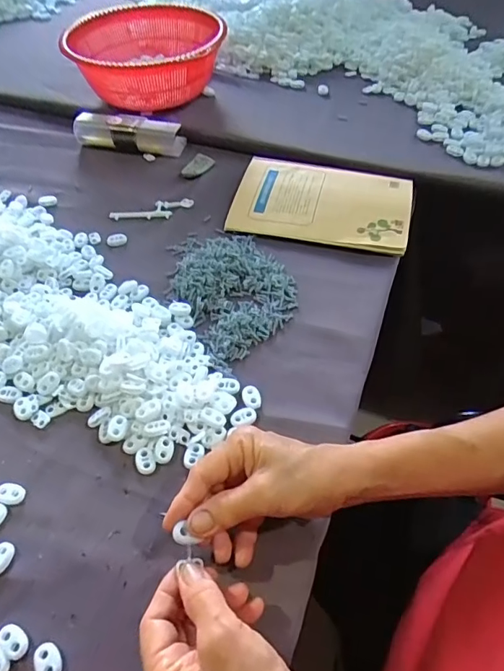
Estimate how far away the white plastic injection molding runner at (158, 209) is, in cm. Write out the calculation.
Opposite edges: (108, 215), (192, 207)
Actual size ≈ 10.4 cm
Size in the image = √((192 - 108)² + (215 - 207)²) = 84 px
Focal length ≈ 480 px
Depth = focal length · actual size / size in the image = 480 · 10.4 / 84 = 59.4 cm
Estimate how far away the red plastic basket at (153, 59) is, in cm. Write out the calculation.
Opposite edges: (58, 39), (225, 39)
Actual size ≈ 25.7 cm
Size in the image = 225 - 58 = 167 px
Depth = focal length · actual size / size in the image = 480 · 25.7 / 167 = 73.9 cm
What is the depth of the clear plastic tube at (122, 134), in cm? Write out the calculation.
Opposite edges: (73, 125), (186, 141)
Actual size ≈ 16.2 cm
Size in the image = √((186 - 73)² + (141 - 125)²) = 114 px
Depth = focal length · actual size / size in the image = 480 · 16.2 / 114 = 68.2 cm
